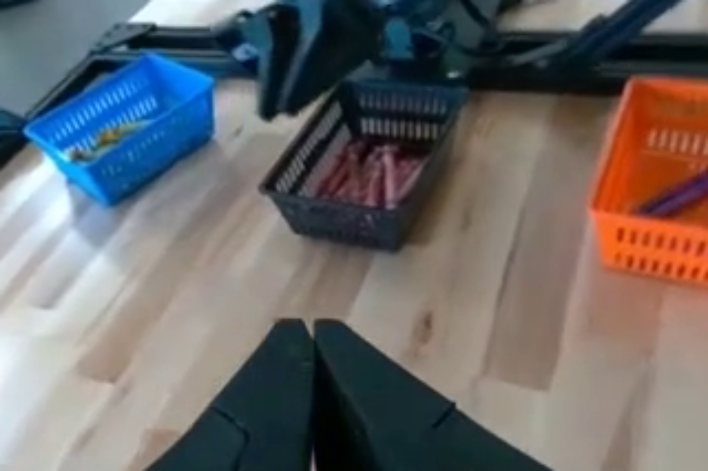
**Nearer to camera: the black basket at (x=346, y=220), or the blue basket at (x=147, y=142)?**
black basket

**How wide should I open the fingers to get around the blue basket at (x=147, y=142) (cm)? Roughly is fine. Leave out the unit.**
16

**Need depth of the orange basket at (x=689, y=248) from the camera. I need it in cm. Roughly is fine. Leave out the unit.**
42

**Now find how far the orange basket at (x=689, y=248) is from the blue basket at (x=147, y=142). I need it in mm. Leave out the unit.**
414

